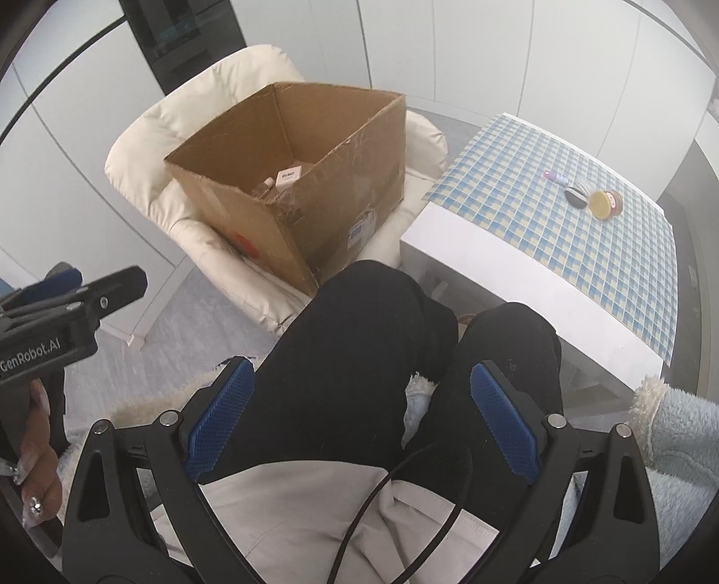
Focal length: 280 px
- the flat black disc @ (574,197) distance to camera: 42.0 centimetres
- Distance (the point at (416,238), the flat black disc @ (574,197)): 35.9 centimetres
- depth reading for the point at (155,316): 103.5 centimetres
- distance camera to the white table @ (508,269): 39.2 centimetres
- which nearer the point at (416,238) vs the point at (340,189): The point at (340,189)
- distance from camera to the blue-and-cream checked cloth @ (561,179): 44.2 centimetres
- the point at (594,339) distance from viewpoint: 32.1 centimetres
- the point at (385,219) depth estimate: 51.2 centimetres
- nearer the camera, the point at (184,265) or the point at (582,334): The point at (582,334)
